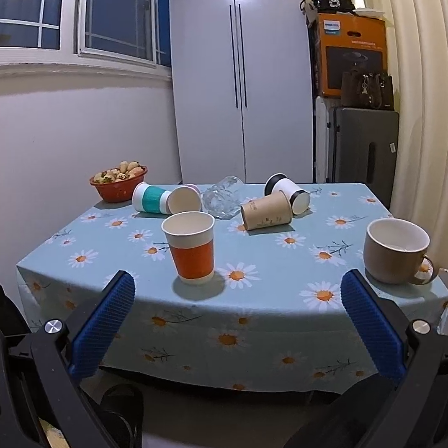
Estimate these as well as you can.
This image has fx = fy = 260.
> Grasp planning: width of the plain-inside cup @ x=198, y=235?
2.3 inches
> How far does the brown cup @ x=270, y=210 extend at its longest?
Somewhere around 3.7 inches.
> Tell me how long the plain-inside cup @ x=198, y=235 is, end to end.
Maybe 4.1 inches.
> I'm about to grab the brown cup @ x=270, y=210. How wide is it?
About 2.2 inches.
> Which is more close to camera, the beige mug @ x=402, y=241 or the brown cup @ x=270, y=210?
The beige mug is nearer.
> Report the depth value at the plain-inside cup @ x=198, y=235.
Maybe 12.8 inches.
